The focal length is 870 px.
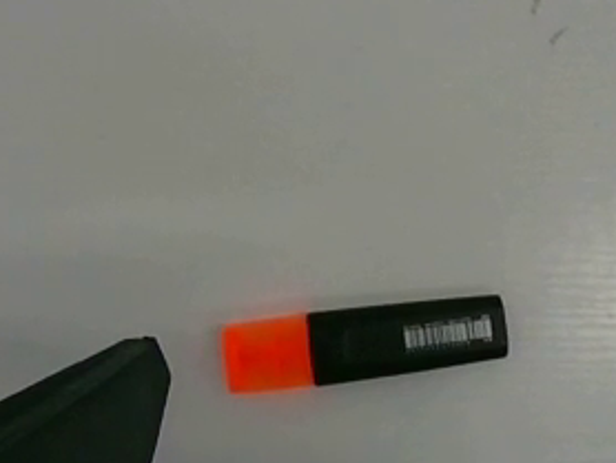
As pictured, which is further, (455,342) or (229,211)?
(229,211)

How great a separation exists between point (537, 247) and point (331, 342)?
86 millimetres

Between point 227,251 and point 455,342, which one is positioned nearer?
point 455,342

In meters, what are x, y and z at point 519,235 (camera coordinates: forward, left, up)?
(0.326, -0.081, -0.002)

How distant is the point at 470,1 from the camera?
0.337 m

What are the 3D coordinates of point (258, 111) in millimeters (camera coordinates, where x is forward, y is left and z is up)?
(345, 18, 46)

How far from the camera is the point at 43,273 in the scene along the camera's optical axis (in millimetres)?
351

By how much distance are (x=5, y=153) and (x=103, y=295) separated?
6.7 centimetres

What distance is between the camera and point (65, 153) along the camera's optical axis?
13.95 inches

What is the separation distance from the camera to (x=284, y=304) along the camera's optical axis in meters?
0.337

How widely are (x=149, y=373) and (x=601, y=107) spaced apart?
0.775 feet

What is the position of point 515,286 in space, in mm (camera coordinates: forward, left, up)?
(325, -79, -21)

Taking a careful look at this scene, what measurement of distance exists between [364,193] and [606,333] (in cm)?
10.7

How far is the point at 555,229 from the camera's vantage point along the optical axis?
32.5cm

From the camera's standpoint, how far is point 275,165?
34.2 centimetres

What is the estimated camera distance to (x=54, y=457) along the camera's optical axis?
4.48 inches

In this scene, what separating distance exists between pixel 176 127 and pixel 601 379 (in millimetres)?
191

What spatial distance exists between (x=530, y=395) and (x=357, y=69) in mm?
142

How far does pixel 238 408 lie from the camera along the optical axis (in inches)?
13.21

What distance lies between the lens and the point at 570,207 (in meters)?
0.324
